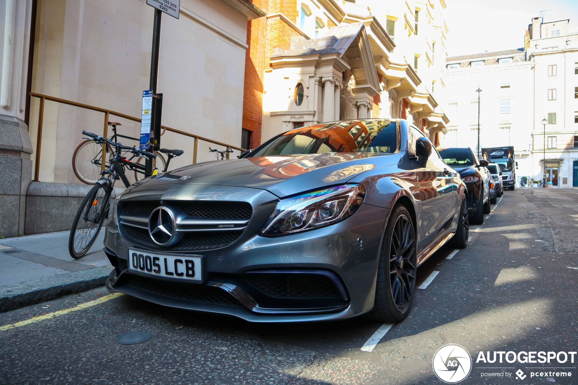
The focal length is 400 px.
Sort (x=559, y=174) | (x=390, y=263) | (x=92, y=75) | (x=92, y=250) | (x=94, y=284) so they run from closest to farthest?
(x=390, y=263) < (x=94, y=284) < (x=92, y=250) < (x=92, y=75) < (x=559, y=174)

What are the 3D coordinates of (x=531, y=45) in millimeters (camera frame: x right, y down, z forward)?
(35919, -21764, 59250)

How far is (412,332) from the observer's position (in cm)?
255

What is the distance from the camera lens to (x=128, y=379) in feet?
6.22

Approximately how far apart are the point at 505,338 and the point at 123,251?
8.13 ft

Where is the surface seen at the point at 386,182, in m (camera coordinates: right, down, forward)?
(0.65, -0.07, 2.67)

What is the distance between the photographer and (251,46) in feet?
45.1

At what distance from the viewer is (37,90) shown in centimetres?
653

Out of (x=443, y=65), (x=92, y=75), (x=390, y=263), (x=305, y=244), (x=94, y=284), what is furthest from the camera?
(x=443, y=65)

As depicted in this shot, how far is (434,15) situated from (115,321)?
135 ft

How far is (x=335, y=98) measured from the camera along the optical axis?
1465 cm

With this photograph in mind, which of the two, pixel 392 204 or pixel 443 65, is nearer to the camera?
pixel 392 204

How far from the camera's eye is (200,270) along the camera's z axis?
220 cm

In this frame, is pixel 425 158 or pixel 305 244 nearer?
pixel 305 244

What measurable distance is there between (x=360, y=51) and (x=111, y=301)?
1569 centimetres

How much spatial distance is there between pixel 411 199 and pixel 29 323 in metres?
2.74

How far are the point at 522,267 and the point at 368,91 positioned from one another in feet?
49.2

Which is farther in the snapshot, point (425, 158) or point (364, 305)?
point (425, 158)

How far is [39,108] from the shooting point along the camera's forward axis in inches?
212

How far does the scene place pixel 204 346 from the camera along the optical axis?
2260mm

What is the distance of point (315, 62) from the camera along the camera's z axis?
14.0m

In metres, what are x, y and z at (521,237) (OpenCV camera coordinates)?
(3.70, 0.72, 6.36)

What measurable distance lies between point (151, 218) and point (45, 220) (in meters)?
3.65
